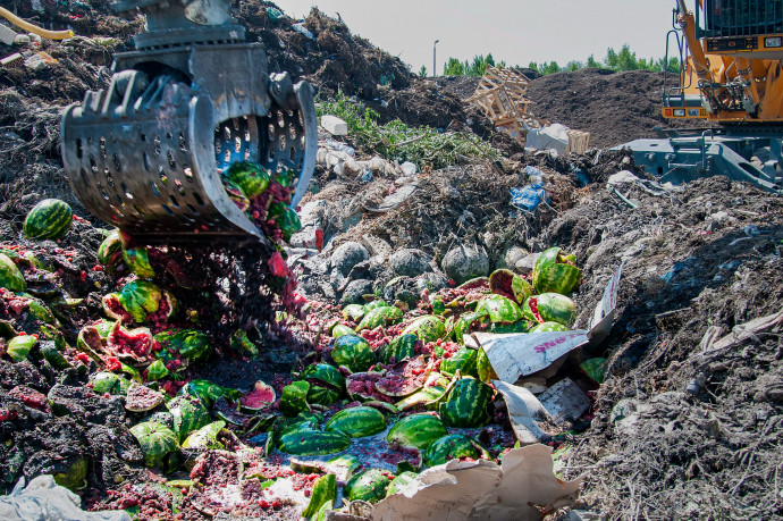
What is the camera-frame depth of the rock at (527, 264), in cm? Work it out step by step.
Opposite edges: (534, 252), (522, 274)
Real span across the view ≈ 25.3 cm
Span in the image = √((534 − 522)² + (274 − 252)²) = 25 px
Focal length ≈ 600 px
Distance = focal length × real span / span in the image = 600 × 25.3 / 25 = 607.2 cm
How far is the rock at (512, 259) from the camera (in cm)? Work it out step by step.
Opposite edges: (519, 246), (496, 268)
Real span across the view ≈ 34.8 cm
Span in the image = √((519 − 496)² + (268 − 246)²) = 32 px
Distance = focal length × real span / span in the image = 600 × 34.8 / 32 = 652.5 cm
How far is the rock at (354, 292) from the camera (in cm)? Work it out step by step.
Opposite edges: (342, 292), (372, 292)
Real span across the view ≈ 31.5 cm
Span in the image = 372 − 342 = 30 px
Distance = focal length × real span / span in the image = 600 × 31.5 / 30 = 630.0 cm
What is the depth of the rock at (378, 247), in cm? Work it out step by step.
Opposite edges: (361, 241), (392, 250)
Real span across the view ≈ 37.9 cm
Span in the image = √((392 − 361)² + (250 − 241)²) = 32 px
Distance = focal length × real span / span in the image = 600 × 37.9 / 32 = 710.6 cm
